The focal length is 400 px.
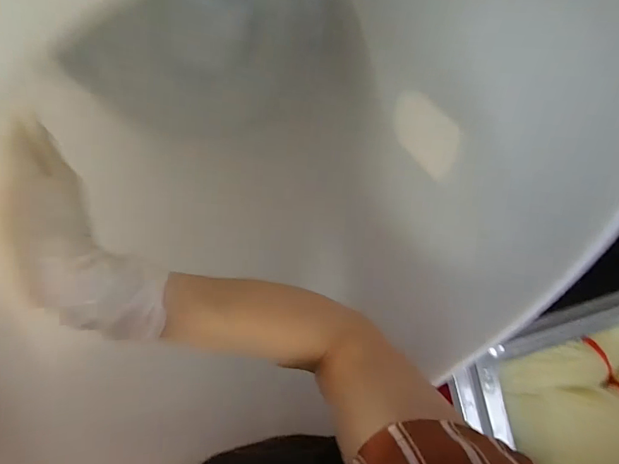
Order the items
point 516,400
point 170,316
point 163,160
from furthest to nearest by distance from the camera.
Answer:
point 516,400 > point 163,160 > point 170,316

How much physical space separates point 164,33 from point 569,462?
1.033m

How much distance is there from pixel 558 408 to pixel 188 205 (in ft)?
2.591

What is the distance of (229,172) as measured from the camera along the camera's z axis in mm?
628

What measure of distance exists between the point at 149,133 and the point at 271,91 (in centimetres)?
18.5

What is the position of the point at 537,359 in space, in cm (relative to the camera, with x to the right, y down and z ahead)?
(46.3, 25.9, 77.3)

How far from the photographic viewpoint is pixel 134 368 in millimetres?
308

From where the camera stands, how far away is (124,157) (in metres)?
0.576

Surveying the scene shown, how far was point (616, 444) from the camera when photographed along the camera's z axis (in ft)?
2.374

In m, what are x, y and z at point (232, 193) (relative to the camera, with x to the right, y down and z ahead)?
(-0.118, -0.058, 0.629)

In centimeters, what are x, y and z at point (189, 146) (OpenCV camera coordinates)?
(-17.8, -12.6, 61.3)

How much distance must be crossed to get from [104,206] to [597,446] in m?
0.970

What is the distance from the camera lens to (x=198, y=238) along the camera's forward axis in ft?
2.030

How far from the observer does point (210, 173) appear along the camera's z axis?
62.3 cm

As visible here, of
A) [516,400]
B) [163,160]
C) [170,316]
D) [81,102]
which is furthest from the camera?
[516,400]

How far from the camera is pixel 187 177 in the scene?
61.4 centimetres

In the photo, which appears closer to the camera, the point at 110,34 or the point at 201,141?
the point at 110,34

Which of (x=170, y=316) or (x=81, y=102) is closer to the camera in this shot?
(x=170, y=316)

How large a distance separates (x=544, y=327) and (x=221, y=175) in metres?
0.543

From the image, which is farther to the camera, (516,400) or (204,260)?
(516,400)

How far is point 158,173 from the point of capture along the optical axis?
60.1 centimetres

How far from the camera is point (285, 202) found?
626mm

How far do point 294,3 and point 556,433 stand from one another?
35.37 inches
